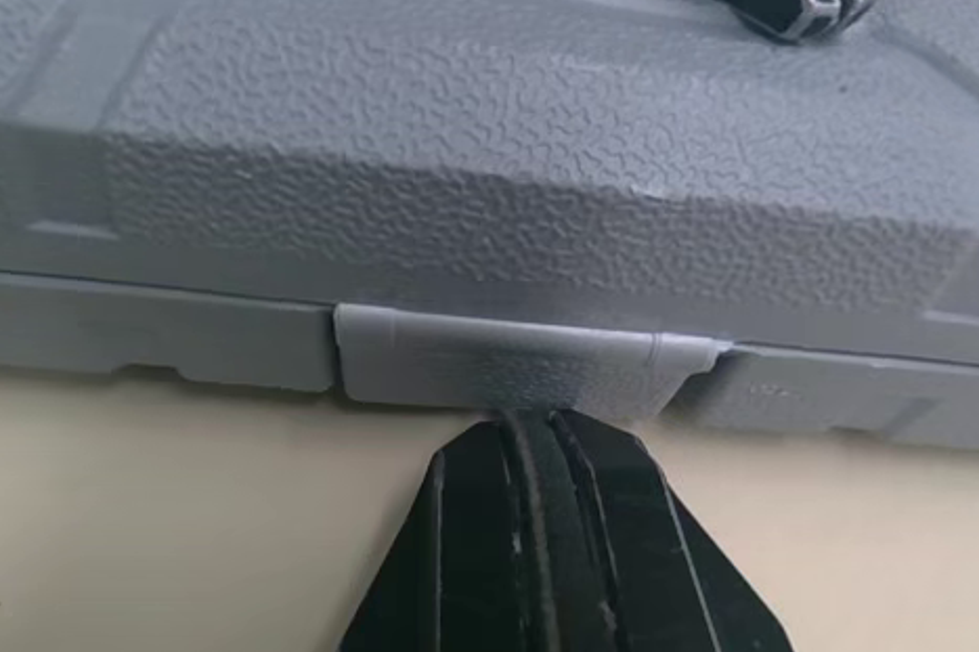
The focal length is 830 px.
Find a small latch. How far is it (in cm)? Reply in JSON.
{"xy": [525, 357], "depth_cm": 8.2}
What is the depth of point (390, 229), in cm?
7.2
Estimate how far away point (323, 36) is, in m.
0.068
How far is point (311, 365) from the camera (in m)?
0.088
